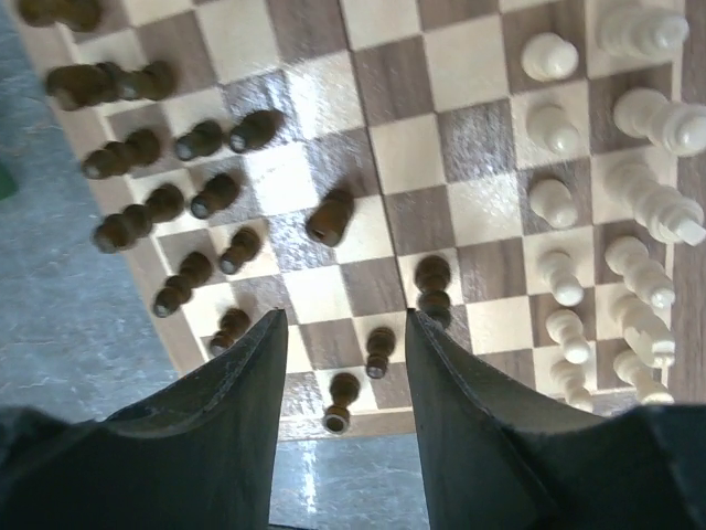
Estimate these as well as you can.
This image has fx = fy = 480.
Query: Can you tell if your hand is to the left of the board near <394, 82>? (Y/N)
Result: Y
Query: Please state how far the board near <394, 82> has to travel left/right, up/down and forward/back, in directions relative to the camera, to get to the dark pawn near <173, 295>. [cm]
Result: left 9.8 cm, down 8.8 cm and forward 2.2 cm
